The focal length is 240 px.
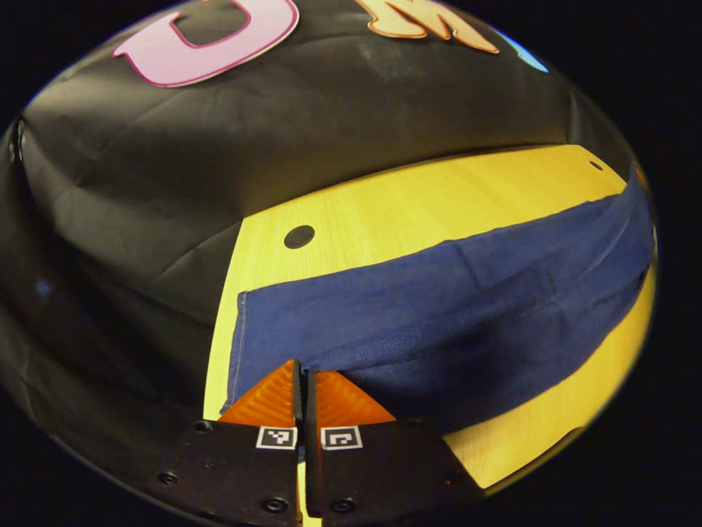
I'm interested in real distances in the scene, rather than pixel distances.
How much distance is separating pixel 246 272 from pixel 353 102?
340mm

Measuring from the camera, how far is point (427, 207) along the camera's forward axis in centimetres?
31.4

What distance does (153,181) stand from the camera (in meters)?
0.28

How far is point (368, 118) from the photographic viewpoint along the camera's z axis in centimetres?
30.6

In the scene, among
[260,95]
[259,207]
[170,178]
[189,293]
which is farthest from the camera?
[189,293]

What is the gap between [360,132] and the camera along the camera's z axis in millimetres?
327

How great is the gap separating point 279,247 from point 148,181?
0.971ft

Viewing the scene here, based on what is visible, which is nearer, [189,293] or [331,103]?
[331,103]

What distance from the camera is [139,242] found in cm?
35.9

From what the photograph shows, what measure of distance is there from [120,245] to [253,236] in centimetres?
34.6

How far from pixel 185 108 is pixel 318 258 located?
1.100 feet

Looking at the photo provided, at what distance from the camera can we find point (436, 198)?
0.32m

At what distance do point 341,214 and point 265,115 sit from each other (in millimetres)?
214

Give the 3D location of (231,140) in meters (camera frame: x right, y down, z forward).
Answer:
(-0.176, -0.224, 0.284)

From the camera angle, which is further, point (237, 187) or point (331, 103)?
point (237, 187)

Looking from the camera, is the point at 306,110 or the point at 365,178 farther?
the point at 365,178

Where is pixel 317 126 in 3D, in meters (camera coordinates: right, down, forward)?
(-0.041, -0.241, 0.304)

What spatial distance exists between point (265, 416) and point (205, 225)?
18.17 inches

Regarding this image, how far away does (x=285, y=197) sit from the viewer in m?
0.41

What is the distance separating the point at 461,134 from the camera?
0.35 metres

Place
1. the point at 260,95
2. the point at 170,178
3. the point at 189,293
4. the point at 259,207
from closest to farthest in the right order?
the point at 260,95 < the point at 170,178 < the point at 259,207 < the point at 189,293

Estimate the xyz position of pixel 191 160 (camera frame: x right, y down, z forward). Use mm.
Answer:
(-254, -200, 287)

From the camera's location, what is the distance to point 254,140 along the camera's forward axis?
0.30 meters
